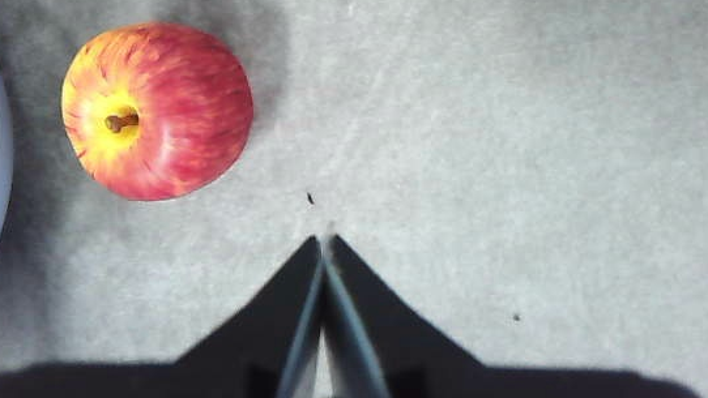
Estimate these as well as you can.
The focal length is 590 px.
Question: gripper aperture needed for the apple @ <158, 110>? Use cm.
Answer: 7.6 cm

Question: Let me know the depth of the apple @ <158, 110>. Use cm.
Answer: 22.3 cm

